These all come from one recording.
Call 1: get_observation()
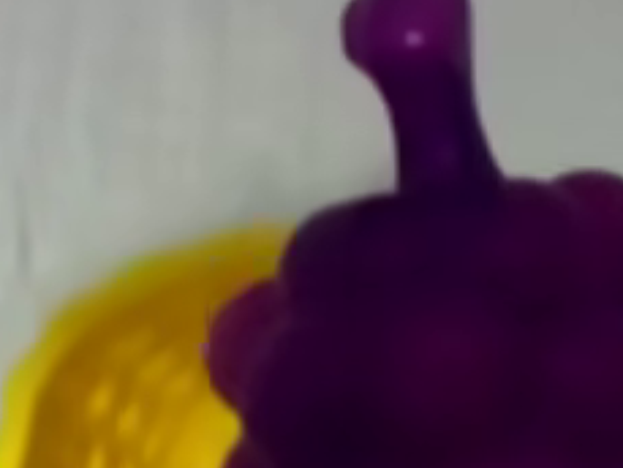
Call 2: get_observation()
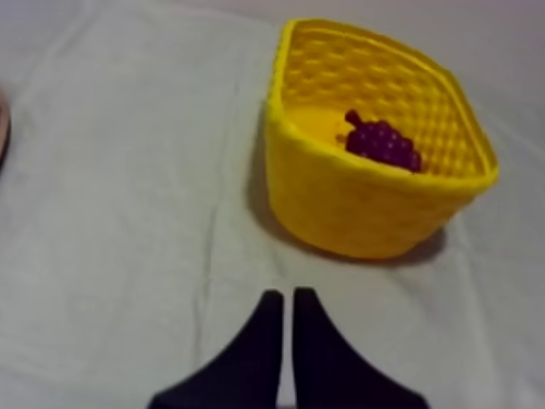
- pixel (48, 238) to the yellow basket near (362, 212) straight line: 0.23 m
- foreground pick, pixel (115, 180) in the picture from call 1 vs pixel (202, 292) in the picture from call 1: pixel (202, 292) in the picture from call 1
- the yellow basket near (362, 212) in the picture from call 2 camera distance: 0.28 m
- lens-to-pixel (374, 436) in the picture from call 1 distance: 0.10 m
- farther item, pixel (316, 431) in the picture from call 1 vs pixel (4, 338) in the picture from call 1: pixel (4, 338) in the picture from call 1
